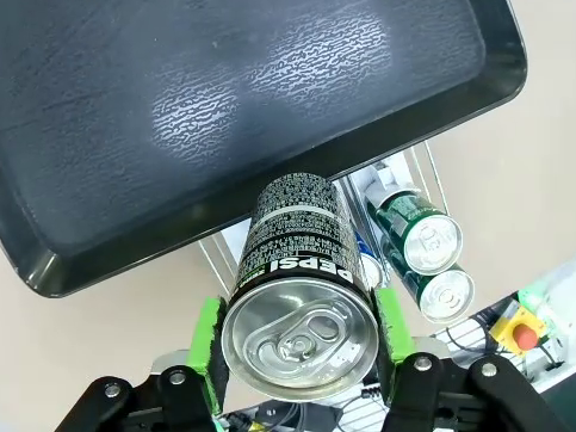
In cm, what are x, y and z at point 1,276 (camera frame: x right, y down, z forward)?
(-36.7, 8.2, 46.9)

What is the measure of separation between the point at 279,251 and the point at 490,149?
0.413m

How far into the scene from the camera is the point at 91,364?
1.693 ft

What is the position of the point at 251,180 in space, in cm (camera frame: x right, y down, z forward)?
(-2.6, -2.5, 30.7)

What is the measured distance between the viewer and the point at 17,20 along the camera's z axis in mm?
253

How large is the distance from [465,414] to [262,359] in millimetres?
66

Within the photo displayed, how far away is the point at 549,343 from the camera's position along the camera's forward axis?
71.3 cm

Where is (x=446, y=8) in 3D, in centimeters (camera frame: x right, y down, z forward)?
(11.6, -14.7, 27.3)

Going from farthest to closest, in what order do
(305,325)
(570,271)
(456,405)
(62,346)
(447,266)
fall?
(570,271), (62,346), (447,266), (305,325), (456,405)

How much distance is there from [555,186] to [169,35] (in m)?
0.491

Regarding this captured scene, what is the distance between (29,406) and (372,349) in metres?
0.638

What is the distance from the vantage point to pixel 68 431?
88mm

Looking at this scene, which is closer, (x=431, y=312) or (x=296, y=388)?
(x=296, y=388)

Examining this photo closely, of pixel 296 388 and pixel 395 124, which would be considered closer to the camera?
pixel 296 388

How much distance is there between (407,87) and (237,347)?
232 millimetres

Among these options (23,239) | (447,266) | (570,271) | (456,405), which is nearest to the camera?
(456,405)

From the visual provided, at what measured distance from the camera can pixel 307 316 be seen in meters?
0.130

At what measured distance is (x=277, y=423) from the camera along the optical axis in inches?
28.60

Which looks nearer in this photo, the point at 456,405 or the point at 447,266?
the point at 456,405

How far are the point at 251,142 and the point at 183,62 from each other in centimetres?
7.4

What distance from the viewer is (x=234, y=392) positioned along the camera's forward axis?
543mm

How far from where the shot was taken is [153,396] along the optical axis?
10.6cm

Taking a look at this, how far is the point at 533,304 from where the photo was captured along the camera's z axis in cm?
69.4
